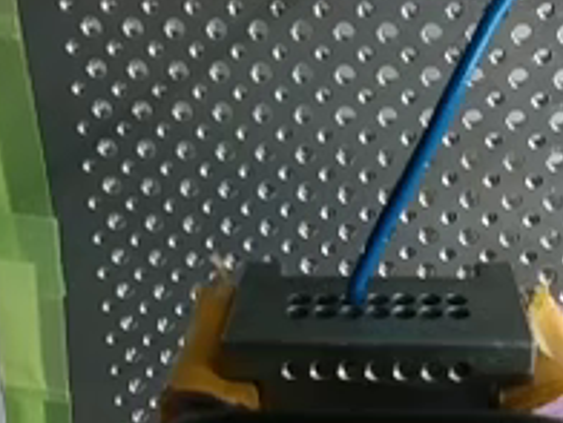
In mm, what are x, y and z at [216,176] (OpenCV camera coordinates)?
(-32, -17, 434)

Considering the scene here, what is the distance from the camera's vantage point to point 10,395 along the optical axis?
0.514m

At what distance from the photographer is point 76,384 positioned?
19.76 inches

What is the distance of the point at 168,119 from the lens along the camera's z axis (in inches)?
16.81

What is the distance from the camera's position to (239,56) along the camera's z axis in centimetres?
40.8

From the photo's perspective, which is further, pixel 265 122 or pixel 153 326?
pixel 153 326

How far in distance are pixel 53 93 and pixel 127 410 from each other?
18.4 cm

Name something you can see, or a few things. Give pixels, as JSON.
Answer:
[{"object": "cable", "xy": [443, 116]}, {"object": "connector", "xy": [377, 317]}]

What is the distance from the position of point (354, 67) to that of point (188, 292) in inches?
5.97

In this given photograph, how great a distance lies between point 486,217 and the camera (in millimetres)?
416

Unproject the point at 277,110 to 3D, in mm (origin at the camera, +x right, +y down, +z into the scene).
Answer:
(-2, -48, 414)

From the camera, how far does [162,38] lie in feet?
1.350

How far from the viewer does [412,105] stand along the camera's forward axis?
1.308ft

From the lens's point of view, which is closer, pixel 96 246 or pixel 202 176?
pixel 202 176

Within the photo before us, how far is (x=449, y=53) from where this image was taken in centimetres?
38.9

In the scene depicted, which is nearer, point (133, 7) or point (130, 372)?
point (133, 7)

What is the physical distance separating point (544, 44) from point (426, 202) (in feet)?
0.309

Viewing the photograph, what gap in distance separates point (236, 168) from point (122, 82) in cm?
6.8
